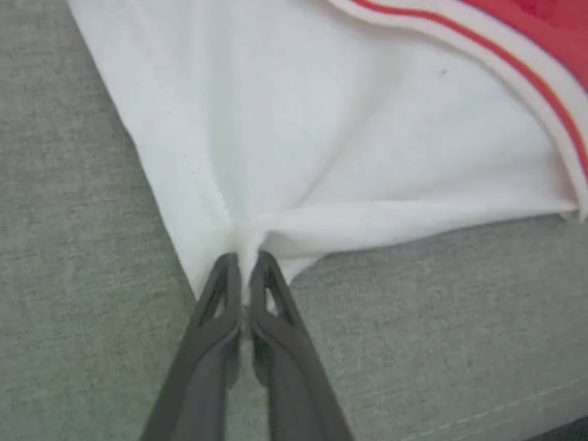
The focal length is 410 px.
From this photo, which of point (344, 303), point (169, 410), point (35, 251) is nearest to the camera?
point (169, 410)

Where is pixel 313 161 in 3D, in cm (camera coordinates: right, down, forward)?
(0.5, -1.7, 11.8)

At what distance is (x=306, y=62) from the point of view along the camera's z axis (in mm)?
123

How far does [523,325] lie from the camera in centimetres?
13.7

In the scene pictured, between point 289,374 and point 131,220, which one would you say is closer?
point 289,374

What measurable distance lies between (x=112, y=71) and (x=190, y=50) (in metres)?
0.02

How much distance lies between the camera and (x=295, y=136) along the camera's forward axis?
0.12 m

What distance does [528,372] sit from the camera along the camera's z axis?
0.14m

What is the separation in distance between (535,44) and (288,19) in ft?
0.25

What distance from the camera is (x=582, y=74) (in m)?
0.14

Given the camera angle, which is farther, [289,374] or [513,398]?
[513,398]

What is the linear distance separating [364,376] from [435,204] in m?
0.05

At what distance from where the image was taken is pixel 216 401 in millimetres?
66

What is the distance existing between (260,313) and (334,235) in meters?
0.04

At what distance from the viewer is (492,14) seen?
0.444 feet

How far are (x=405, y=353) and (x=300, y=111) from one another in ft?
0.26

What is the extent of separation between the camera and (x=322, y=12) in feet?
0.41

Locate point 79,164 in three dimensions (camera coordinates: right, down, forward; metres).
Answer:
(-0.058, -0.016, 0.103)

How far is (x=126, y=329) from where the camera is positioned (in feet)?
0.34

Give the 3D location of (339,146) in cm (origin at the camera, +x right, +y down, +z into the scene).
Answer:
(1.3, -2.1, 12.1)

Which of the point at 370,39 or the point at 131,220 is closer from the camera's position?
the point at 131,220

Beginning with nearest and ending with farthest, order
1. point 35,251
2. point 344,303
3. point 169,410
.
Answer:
1. point 169,410
2. point 35,251
3. point 344,303

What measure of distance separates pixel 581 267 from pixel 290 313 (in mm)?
112
